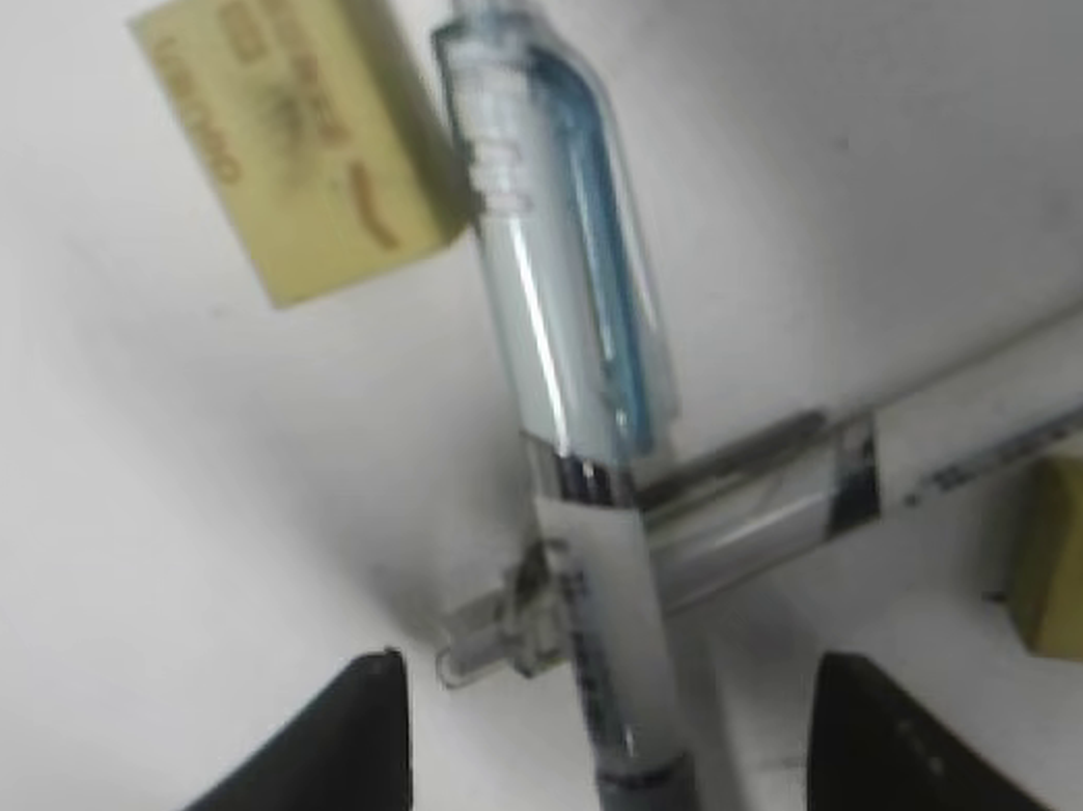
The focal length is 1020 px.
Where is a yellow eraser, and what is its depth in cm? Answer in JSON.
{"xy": [295, 92], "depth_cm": 10.1}
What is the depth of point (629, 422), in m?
0.113
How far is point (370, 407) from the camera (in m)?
0.128
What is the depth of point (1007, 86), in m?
0.106
